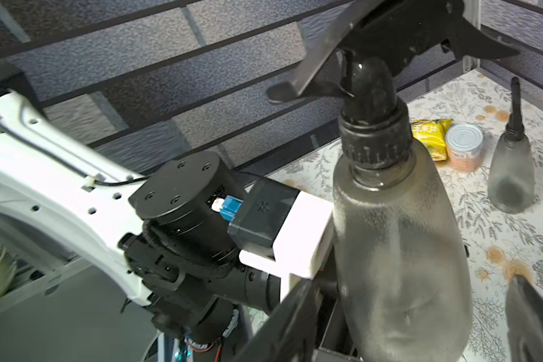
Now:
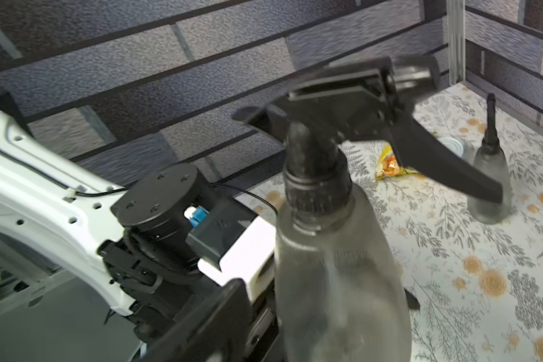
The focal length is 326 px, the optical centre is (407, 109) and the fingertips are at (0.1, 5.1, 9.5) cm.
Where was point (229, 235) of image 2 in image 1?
[274, 216]
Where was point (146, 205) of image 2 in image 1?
[166, 195]
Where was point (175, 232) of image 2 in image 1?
[200, 224]
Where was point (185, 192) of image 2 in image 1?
[207, 182]
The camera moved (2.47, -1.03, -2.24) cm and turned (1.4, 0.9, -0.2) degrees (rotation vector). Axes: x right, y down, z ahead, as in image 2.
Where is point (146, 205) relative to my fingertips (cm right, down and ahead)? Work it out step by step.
Match in image 1: (166, 195)
Lens distortion: small
Without the rotation = (166, 195) rotated by (-1.4, -0.9, 0.2) degrees = (156, 204)
Disparity in x = 156 - 146 = 10 px
Pixels from centre = 156 - 407 = -251 px
Depth = (focal length * move right - pixels from centre * move ahead) / disparity = (326 * 2.47 - (-251) * (-2.24)) / 10 = (805.22 - 562.24) / 10 = 242.98 / 10 = 24.3 cm
Right of the camera ~ -19.6 cm
Down from the camera ~ 6.7 cm
Offset = (right, down, depth) - fingertips = (-19.6, 6.7, 24.3) - (0.1, 5.1, 9.5) = (-19.7, 1.6, 14.8) cm
Would the fingertips close on that exact spot? no
